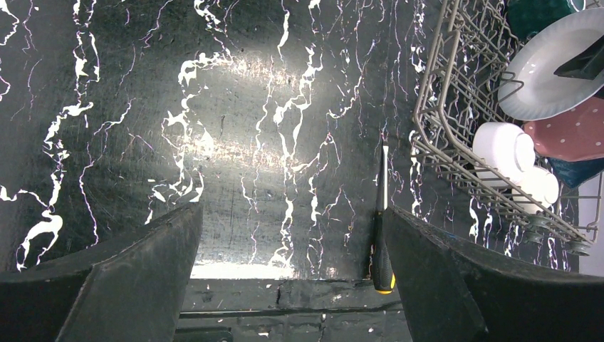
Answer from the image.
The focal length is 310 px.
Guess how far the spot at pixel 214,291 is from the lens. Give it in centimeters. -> 32.4 centimetres
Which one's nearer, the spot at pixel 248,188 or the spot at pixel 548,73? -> The spot at pixel 248,188
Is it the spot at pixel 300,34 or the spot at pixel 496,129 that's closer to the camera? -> The spot at pixel 300,34
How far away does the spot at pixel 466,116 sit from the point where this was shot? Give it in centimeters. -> 51.1 centimetres
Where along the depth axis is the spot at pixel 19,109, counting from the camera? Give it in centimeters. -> 24.7 centimetres
